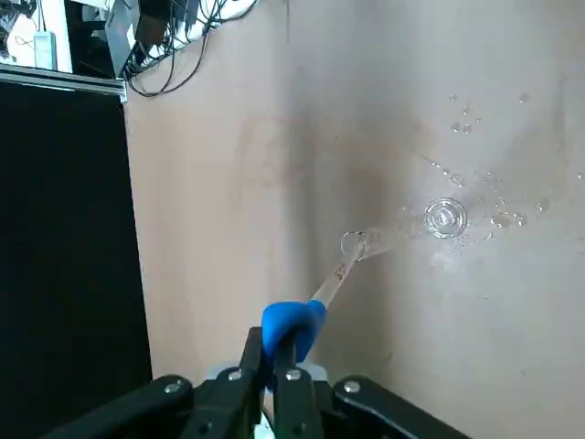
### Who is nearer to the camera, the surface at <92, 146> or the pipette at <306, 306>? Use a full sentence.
Depth-wise, of the surface at <92, 146> and the pipette at <306, 306>, the nearer is the pipette at <306, 306>.

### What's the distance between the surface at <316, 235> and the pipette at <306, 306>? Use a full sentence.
The actual distance between the surface at <316, 235> and the pipette at <306, 306> is close to 552 millimeters.

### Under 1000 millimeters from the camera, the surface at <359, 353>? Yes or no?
Yes.

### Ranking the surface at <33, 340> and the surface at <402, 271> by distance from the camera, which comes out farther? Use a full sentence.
In terms of distance to the camera, between the surface at <33, 340> and the surface at <402, 271> the larger belongs to the surface at <33, 340>.

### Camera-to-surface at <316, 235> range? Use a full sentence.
The surface at <316, 235> sits 699 millimeters from the camera.

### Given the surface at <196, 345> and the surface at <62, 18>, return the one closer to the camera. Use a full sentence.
Of the surface at <196, 345> and the surface at <62, 18>, the camera is closer to the surface at <196, 345>.

